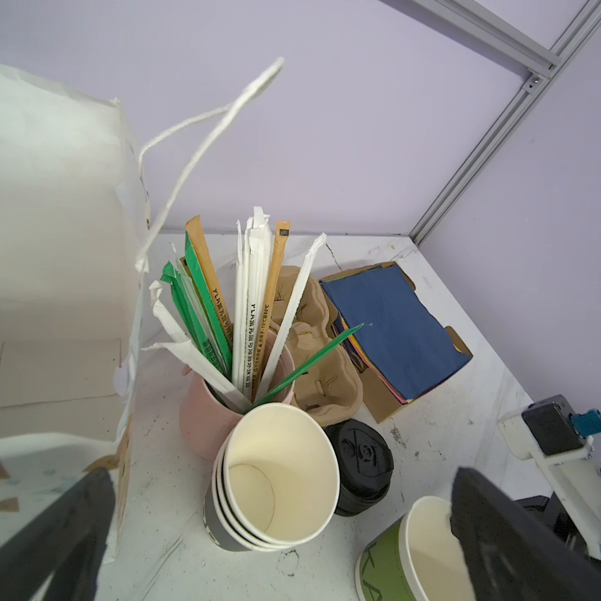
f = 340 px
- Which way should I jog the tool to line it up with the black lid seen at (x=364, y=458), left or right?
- right
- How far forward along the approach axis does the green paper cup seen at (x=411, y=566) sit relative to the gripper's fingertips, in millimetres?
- 84 mm
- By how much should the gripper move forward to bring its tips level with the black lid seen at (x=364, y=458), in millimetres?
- 197 mm
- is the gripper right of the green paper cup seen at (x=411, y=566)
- no
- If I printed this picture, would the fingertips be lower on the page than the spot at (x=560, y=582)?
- no
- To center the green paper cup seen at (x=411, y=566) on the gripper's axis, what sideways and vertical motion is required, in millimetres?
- 97 mm right / 209 mm down
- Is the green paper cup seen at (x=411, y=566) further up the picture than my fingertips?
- no
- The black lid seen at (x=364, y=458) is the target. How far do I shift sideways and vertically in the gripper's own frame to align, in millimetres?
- 85 mm right / 232 mm down
